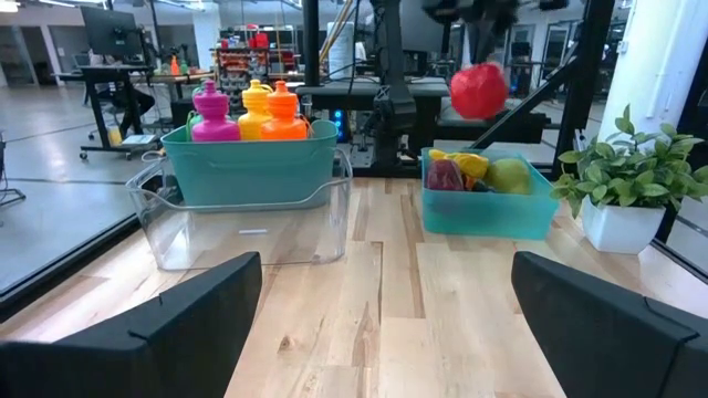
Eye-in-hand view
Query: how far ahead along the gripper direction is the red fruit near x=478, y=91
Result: 40.2 centimeters
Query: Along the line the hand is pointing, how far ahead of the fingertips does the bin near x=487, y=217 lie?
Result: 36.3 centimeters
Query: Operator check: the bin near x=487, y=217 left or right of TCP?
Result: Right
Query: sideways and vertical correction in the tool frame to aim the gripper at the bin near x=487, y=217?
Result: 16.8 centimeters to the right, 13.3 centimeters down
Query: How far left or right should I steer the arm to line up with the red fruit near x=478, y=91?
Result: 15.0 centimeters to the right
